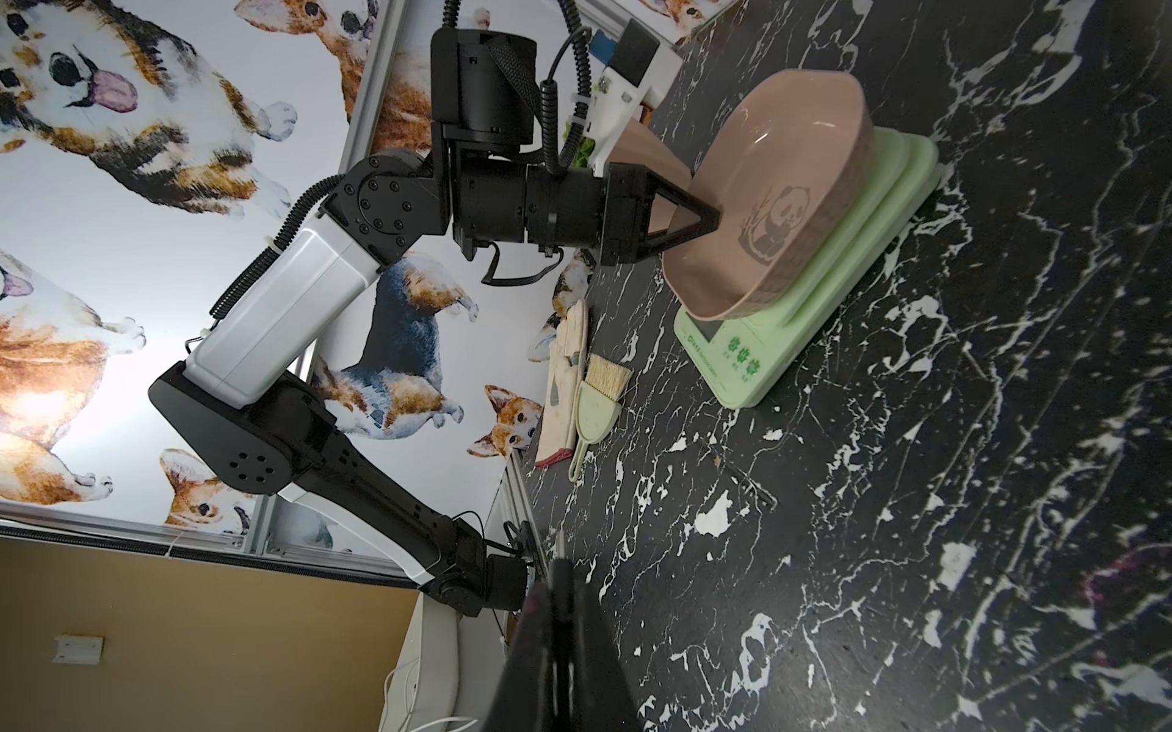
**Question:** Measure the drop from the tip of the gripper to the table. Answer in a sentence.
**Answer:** I'd estimate 186 mm.

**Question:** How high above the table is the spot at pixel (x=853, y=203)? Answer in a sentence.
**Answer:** Its height is 45 mm.

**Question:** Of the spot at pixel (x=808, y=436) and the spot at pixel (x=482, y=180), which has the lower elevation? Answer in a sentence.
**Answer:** It's the spot at pixel (x=808, y=436).

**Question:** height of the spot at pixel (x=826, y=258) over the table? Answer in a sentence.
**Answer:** Its height is 41 mm.

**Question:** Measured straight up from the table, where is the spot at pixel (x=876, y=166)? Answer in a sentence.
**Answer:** Its height is 43 mm.

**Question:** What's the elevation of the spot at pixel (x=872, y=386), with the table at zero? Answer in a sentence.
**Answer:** Its height is 0 mm.

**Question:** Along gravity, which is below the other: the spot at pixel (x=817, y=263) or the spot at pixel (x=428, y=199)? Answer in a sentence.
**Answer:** It's the spot at pixel (x=817, y=263).

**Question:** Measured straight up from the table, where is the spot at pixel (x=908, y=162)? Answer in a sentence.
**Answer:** It's 29 mm up.

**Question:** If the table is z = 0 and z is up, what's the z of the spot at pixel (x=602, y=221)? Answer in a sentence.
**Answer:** Its height is 142 mm.

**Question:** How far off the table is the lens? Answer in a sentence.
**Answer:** The camera is at 234 mm.

